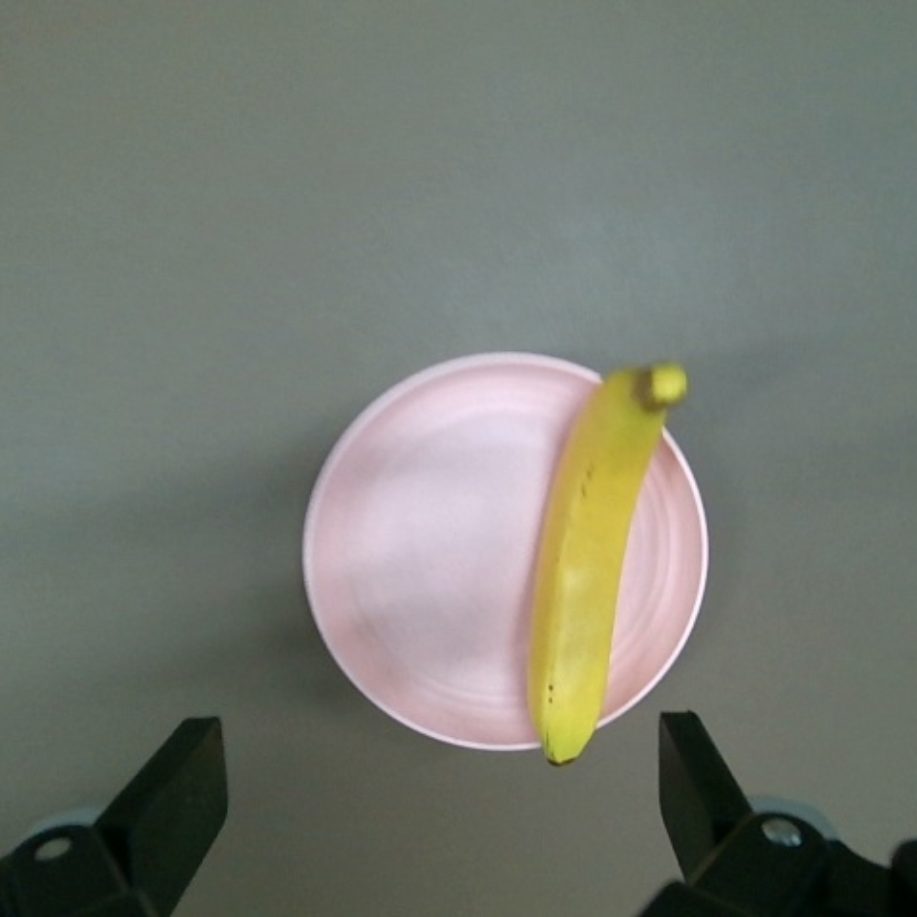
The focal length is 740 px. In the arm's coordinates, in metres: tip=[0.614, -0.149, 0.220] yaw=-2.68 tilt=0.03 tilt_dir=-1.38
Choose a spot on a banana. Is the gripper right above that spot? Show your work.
Banana: pixel (593, 562)
Spot straight below the gripper: (463, 541)
Gap right in the image ~ 0.060 m
Gap up in the image ~ -0.003 m
Image right, in the arm's axes = (cos(yaw), sin(yaw)) = (cos(-2.68), sin(-2.68)) = (-0.895, -0.445)
Image up, in the arm's axes = (-sin(yaw), cos(yaw)) = (0.445, -0.895)
Move = gap right * image right + gap up * image up = 0.060 * (-0.895, -0.445) + (-0.003) * (0.445, -0.895) = (-0.055, -0.024) m
Goal = tip + move = (0.614, -0.149) + (-0.055, -0.024) = (0.559, -0.173) m
Length of the move = sqrt((-0.055)**2 + (-0.024)**2) = 0.060 m
Lined up (within 0.02 m)? 0.060 >= 0.02, so no
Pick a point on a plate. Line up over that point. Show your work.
Plate: pixel (421, 554)
Spot straight below the gripper: (463, 541)
Gap right in the image ~ -0.022 m
Gap up in the image ~ -0.007 m
Image right, in the arm's axes = (cos(yaw), sin(yaw)) = (cos(-2.68), sin(-2.68)) = (-0.895, -0.445)
Image up, in the arm's axes = (-sin(yaw), cos(yaw)) = (0.445, -0.895)
Move = gap right * image right + gap up * image up = -0.022 * (-0.895, -0.445) + (-0.007) * (0.445, -0.895) = (0.017, 0.016) m
Goal = tip + move = (0.614, -0.149) + (0.017, 0.016) = (0.631, -0.133) m
Length of the move = sqrt(0.017**2 + 0.016**2) = 0.023 m
Lined up before the move (within 0.02 m)? 0.023 >= 0.02, so no
